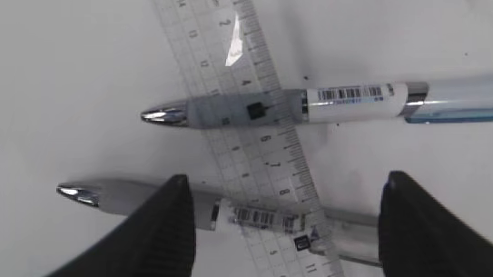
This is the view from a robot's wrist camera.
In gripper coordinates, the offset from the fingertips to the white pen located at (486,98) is seven centimetres to the right, one centimetre up and three centimetres forward.
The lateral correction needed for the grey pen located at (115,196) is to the left.
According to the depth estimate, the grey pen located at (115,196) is fifteen centimetres from the camera.
